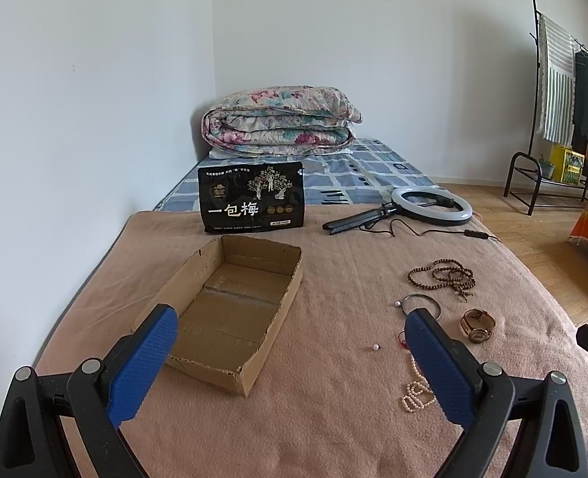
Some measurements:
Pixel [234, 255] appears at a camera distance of 51.6 cm.
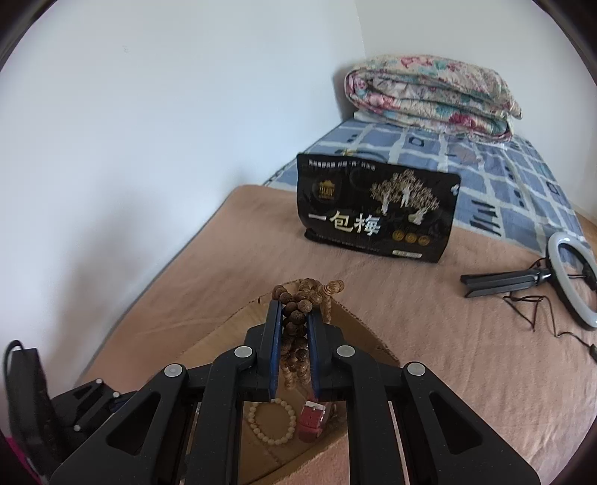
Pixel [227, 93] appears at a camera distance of 42.8 cm.
